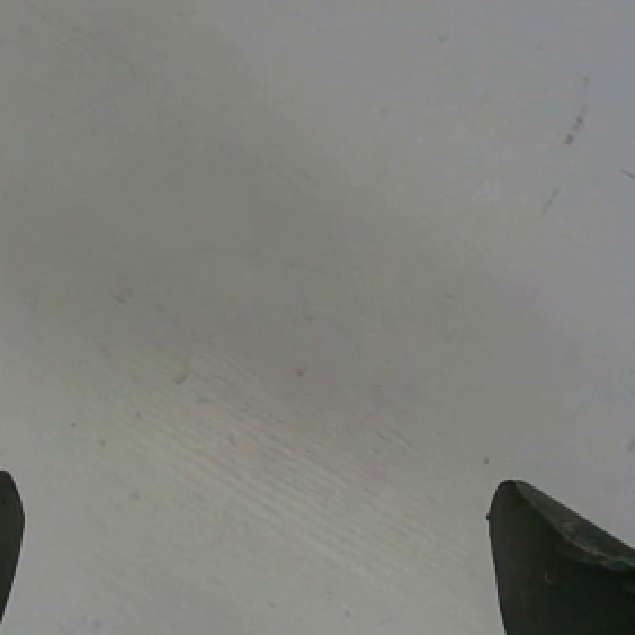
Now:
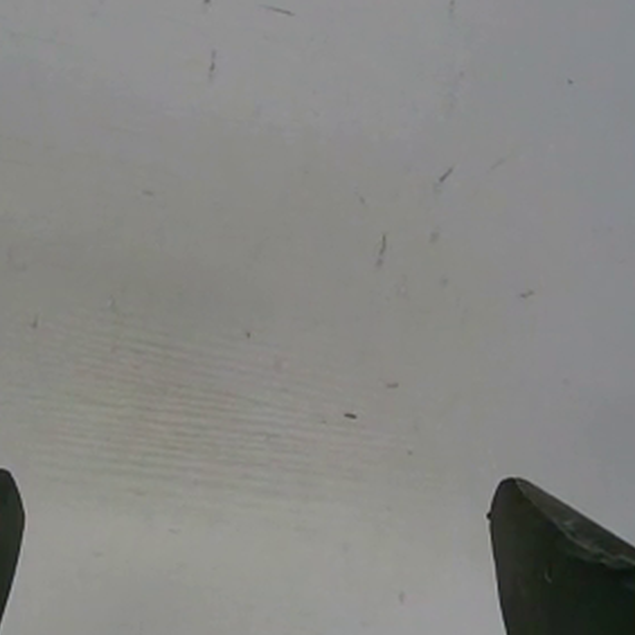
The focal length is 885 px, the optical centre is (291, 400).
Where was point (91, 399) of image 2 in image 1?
[324, 461]
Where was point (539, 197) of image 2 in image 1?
out of view
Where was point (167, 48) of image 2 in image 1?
[516, 171]
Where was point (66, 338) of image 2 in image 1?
[324, 397]
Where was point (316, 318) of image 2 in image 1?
[555, 471]
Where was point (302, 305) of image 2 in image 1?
[547, 453]
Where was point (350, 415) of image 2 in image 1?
hidden
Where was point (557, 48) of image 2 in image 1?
out of view
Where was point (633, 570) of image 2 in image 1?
on the gripper
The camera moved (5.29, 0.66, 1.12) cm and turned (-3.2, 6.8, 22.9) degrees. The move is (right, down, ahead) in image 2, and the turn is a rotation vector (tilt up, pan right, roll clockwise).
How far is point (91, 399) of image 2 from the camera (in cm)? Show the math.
Same point in image 1: (324, 461)
Lens distortion: small
Without the rotation = (324, 461) rotated by (3.2, -6.8, -22.9) degrees = (233, 416)
Shift in x = 233 − 91 = 142 px
Pixels from centre = 233 − 291 = -58 px
Depth = (focal length × move right − pixels from centre × move ahead) ÷ shift = (885 × 5.29 − (-58) × 1.12) ÷ 142 = (4681.65 − (-64.96)) ÷ 142 = 4746.61 ÷ 142 = 33.4 cm
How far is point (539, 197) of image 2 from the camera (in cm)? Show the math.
Same point in image 1: out of view, so can't triangulate
Depth by eye ≈ 37.5 cm
